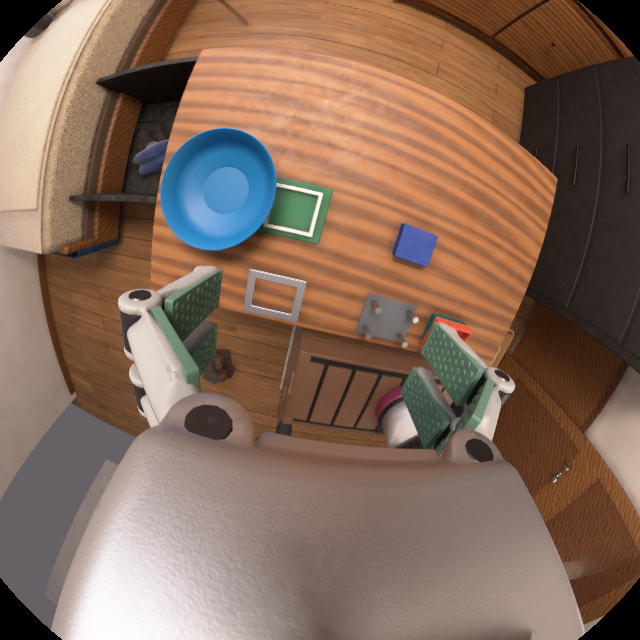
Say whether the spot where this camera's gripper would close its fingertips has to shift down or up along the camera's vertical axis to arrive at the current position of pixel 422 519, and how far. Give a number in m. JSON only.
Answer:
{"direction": "down", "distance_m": 0.019}

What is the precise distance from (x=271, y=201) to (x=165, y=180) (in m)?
0.249

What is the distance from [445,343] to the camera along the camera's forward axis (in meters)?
0.110

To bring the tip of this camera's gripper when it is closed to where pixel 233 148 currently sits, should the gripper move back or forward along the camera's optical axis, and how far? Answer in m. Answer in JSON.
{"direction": "forward", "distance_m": 0.293}

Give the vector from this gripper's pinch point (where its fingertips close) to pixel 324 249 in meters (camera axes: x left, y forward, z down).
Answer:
(-0.009, 0.420, -0.171)

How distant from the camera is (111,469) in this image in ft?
7.705

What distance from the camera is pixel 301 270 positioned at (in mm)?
569

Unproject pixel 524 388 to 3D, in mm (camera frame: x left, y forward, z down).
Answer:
(-1510, 1341, 506)

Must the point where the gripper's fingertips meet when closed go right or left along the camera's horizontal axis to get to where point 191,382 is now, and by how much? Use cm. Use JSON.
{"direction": "left", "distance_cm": 2.9}

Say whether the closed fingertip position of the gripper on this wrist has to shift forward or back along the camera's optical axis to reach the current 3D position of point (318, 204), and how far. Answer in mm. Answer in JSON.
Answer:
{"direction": "forward", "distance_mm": 361}

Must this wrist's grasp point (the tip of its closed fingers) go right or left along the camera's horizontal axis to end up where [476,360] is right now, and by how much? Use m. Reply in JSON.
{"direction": "right", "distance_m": 0.067}

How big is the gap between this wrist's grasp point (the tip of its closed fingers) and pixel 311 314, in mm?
489

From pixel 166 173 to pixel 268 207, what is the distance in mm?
248

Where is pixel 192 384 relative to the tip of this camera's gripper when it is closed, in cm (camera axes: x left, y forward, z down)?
(2.9, -8.1, 0.4)

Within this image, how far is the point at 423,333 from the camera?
0.640 meters

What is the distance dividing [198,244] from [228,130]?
248 mm

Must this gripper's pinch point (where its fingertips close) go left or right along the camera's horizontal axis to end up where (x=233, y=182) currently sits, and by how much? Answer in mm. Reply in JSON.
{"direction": "left", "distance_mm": 194}

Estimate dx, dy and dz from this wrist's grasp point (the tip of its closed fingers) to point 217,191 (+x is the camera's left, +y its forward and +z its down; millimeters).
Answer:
(234, 348, -301)

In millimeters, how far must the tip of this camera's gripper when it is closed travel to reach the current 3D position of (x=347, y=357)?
483

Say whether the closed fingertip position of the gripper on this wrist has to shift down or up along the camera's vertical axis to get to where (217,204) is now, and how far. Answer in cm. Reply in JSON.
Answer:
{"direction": "up", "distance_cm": 27.3}
